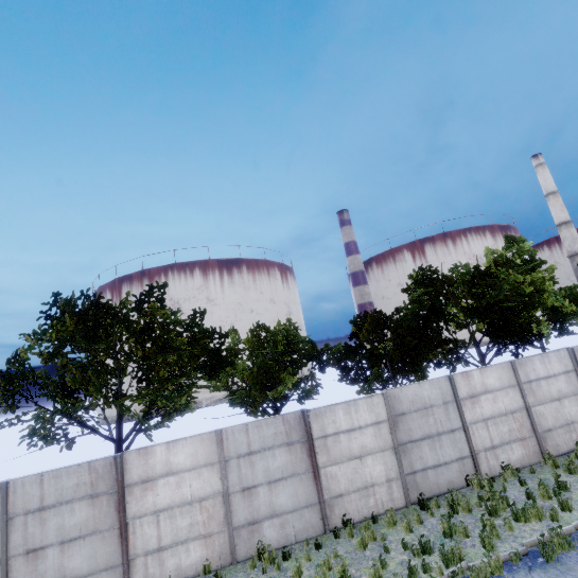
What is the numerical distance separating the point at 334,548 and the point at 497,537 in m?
4.27

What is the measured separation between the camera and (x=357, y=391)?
17.6 metres

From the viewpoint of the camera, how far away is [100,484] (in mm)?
10298

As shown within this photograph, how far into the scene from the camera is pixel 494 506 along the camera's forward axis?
9.95 meters

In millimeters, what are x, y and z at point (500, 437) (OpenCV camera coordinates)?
(7900, 5559, 12709)

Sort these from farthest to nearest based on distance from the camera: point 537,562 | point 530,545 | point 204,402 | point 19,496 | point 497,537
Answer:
point 204,402
point 19,496
point 497,537
point 530,545
point 537,562

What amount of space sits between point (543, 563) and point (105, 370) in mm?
13585

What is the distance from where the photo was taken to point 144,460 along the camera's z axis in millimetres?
10726

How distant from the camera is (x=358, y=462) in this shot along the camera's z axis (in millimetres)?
11594

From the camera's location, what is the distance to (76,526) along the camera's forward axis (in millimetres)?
10025

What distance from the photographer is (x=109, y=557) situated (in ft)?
32.9

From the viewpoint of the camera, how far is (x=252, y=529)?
424 inches

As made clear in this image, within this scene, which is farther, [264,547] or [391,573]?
[264,547]

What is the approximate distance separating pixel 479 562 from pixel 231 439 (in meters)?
7.19

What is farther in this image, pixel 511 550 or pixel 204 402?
pixel 204 402

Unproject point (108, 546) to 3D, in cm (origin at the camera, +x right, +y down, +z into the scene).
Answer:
(-504, 723, 1005)

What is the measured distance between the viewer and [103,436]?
13.0 metres

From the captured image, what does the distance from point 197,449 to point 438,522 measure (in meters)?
7.60

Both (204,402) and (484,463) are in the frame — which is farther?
(204,402)

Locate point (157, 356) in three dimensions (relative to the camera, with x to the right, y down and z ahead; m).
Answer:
(-4.75, 2.46, 12.59)

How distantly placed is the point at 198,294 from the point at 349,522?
221ft

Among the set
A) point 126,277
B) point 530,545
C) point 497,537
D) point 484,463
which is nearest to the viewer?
point 530,545

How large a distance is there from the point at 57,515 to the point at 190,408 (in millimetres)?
4671
